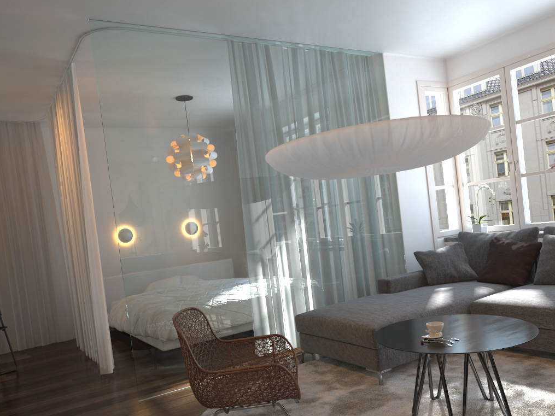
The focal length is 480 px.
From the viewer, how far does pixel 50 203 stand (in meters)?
6.03

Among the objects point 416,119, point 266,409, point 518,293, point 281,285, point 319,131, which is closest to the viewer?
point 416,119

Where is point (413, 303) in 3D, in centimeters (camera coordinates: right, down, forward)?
(105, 74, 369)

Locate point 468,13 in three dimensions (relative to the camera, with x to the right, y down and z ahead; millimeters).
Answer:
(1656, -1678, 4321)

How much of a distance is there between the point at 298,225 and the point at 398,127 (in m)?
1.89

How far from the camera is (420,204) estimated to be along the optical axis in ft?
17.0

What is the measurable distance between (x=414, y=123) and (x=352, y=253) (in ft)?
7.31

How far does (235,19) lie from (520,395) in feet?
10.8

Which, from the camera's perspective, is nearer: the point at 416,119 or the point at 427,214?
the point at 416,119

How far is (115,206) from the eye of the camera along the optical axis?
3520 mm

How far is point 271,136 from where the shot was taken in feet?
14.0

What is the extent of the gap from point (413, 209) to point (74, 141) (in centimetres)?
340

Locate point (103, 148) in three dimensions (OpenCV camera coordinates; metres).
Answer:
(-2.40, -0.81, 6.74)

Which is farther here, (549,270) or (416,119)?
(549,270)

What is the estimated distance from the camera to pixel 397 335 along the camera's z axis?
2.66 metres

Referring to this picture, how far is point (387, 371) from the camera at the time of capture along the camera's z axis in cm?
343

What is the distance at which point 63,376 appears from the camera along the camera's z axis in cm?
441

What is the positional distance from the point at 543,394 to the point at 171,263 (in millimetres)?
2626

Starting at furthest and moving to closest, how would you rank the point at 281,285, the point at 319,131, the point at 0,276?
1. the point at 0,276
2. the point at 319,131
3. the point at 281,285

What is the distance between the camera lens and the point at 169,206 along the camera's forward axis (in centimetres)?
373

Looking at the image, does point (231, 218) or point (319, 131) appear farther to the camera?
point (319, 131)

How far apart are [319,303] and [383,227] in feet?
3.53

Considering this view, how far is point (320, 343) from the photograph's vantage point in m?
3.73
